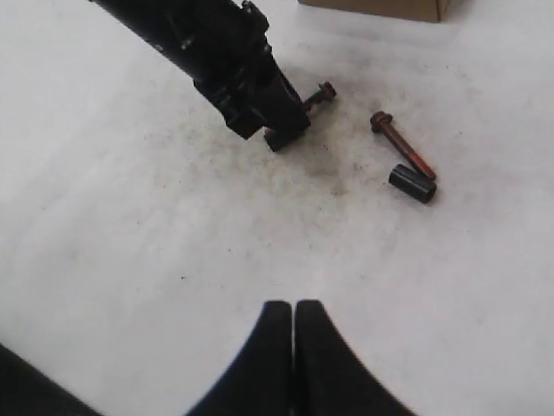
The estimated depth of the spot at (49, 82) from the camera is 59 cm.
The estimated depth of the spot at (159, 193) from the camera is 47 cm.
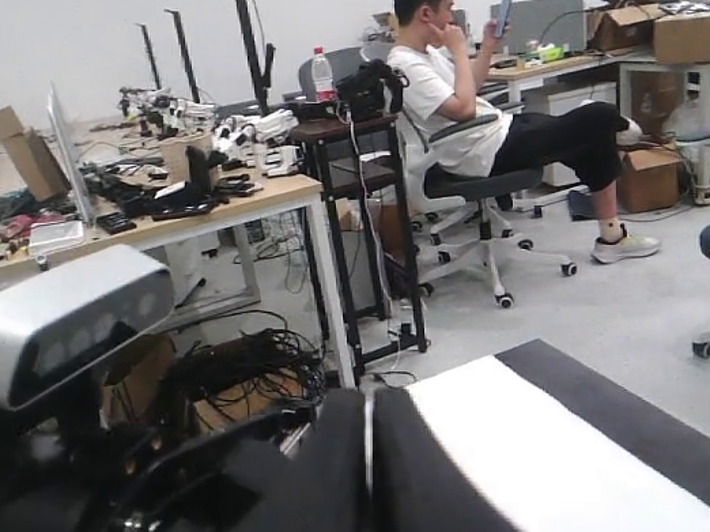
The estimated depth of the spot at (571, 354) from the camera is 204 cm.
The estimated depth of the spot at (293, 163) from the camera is 191 cm.
